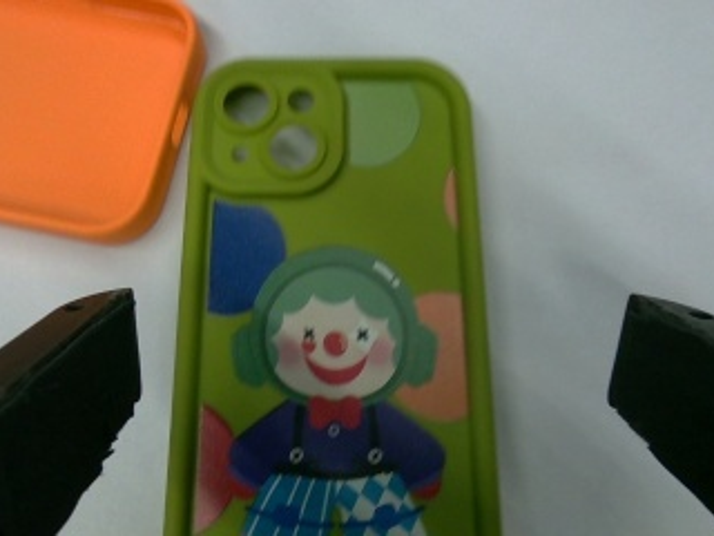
Input: How far does point (380, 496) lie from the point of view of this shot? Roughly is fine.
Output: 11 centimeters
Input: Give an estimate of the distance between point (456, 222) and point (188, 313). Roughly is fine.
Output: 7 centimeters
Input: Measure how much further back point (456, 222) is relative to point (63, 427). Roughly is fine.
Output: 6 centimeters
Input: Guess how far point (469, 204) is from the lens. Roughly is fine.
Output: 13 centimeters
Input: i need the depth for point (340, 126)
Roughly is fine.
Output: 13 centimeters
Input: 22 centimeters — is point (538, 461) closer than that to the camera?
Output: yes
